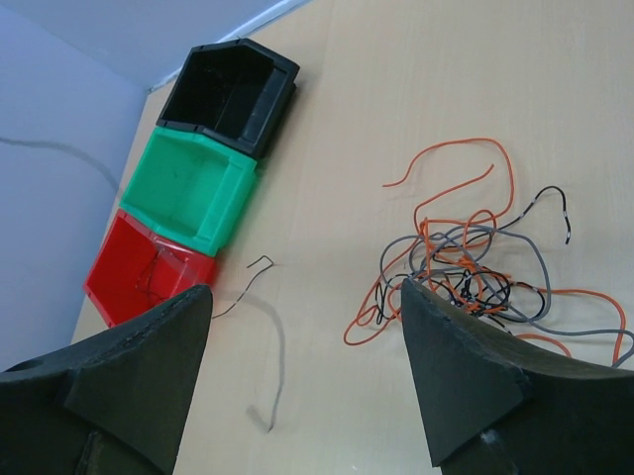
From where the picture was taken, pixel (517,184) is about 27 centimetres away.
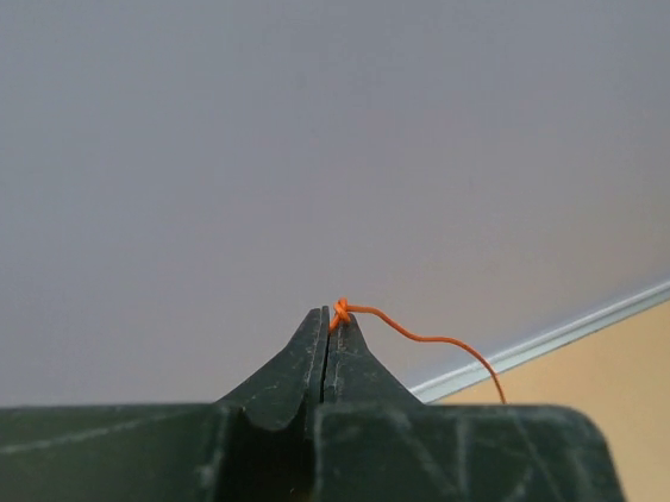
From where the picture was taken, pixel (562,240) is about 63 centimetres away.
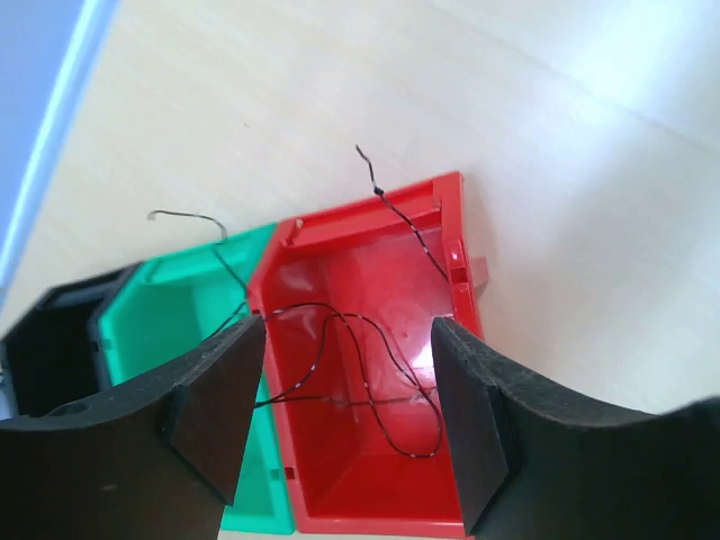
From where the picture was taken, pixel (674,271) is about 23 centimetres away.
